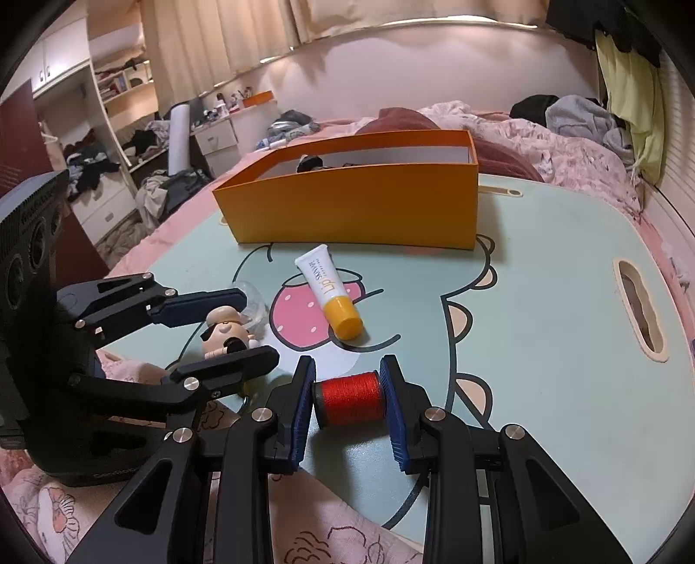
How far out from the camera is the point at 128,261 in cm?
75.2

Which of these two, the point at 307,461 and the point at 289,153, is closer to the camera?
the point at 307,461

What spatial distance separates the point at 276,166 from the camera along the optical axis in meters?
0.31

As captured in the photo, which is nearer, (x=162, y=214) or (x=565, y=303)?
(x=565, y=303)

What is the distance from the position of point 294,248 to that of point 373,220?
3.14 inches

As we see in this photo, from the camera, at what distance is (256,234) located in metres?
0.25

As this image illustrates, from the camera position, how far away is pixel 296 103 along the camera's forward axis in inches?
51.55

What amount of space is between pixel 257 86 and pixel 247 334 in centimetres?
186.7

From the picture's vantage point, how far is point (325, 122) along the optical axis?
4.329 ft

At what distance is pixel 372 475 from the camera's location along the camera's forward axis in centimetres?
9.6

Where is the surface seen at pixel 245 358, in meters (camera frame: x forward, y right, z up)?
(0.118, -0.048, -0.030)

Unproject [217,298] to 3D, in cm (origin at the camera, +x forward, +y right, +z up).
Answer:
(14.6, -7.7, -0.2)

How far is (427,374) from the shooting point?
0.13 meters

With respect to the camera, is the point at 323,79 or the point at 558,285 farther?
the point at 323,79

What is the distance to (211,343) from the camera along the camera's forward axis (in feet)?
0.42

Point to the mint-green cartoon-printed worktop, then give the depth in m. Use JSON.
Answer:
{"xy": [544, 278], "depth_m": 0.149}

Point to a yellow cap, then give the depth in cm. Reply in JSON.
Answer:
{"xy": [343, 319], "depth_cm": 14.1}

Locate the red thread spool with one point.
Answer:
(349, 399)

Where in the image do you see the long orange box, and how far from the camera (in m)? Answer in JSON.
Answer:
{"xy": [356, 212], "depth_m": 0.194}

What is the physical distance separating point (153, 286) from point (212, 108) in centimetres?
216.3

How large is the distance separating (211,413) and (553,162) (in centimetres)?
80.7
